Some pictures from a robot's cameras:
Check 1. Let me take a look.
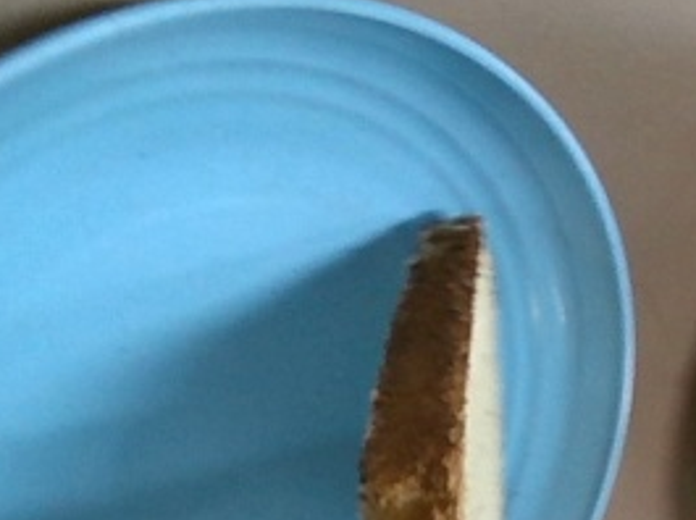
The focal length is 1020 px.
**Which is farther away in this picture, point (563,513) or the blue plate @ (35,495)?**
Point (563,513).

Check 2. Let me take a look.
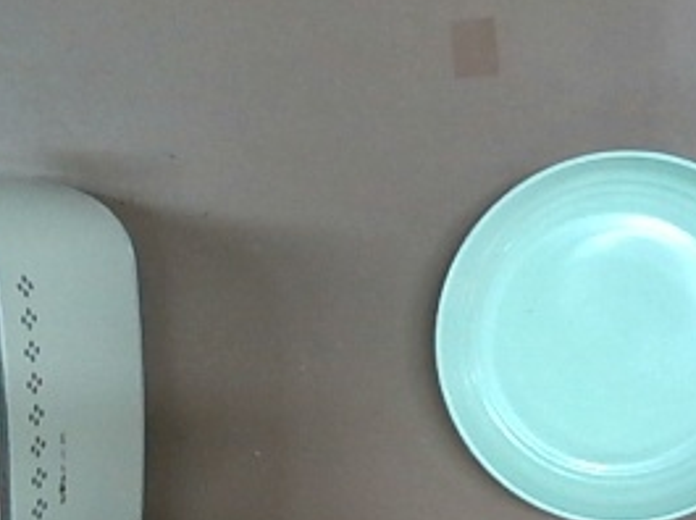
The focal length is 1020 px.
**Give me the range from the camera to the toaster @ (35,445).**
430 millimetres.

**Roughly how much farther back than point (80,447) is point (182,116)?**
100 millimetres.

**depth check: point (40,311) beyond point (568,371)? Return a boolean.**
False

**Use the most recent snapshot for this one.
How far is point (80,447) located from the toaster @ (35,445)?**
44 millimetres.

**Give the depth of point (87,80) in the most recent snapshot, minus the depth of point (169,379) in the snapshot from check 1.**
372 millimetres.

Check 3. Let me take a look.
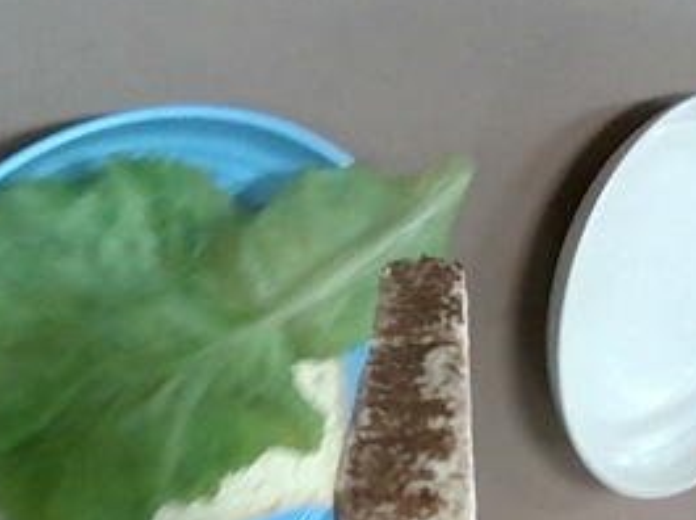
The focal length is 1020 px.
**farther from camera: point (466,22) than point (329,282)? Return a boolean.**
True

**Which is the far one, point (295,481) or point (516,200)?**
Point (516,200).

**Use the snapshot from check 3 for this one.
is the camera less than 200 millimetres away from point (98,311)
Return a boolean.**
False

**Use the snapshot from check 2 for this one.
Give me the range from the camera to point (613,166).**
522 millimetres.

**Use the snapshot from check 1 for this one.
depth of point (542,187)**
231 millimetres.

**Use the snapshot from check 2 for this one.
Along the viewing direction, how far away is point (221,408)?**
573 millimetres.

